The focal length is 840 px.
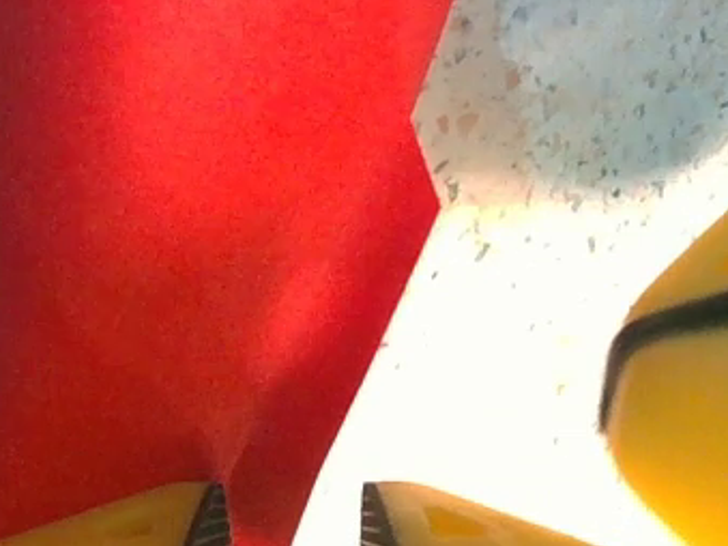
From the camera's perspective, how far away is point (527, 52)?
109 millimetres

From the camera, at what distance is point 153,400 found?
83mm

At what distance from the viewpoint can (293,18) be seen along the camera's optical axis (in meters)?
0.08

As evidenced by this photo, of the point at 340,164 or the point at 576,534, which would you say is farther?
the point at 576,534

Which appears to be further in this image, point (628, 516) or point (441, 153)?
point (628, 516)

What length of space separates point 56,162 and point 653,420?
5.7cm

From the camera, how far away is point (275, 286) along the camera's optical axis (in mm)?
89

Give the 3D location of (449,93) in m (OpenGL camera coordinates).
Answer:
(0.010, 0.022, -0.102)

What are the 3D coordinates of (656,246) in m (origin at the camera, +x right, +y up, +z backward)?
(0.049, 0.005, -0.148)

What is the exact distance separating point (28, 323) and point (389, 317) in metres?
0.05

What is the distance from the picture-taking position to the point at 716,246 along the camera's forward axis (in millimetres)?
89

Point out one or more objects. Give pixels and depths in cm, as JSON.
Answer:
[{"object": "sheet", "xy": [172, 87], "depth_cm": 7.4}]

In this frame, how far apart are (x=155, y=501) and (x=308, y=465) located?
25mm

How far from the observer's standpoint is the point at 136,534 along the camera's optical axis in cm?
7.5

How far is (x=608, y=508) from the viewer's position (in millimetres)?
164

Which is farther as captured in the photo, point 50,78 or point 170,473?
point 170,473

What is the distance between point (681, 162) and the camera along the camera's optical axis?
146mm
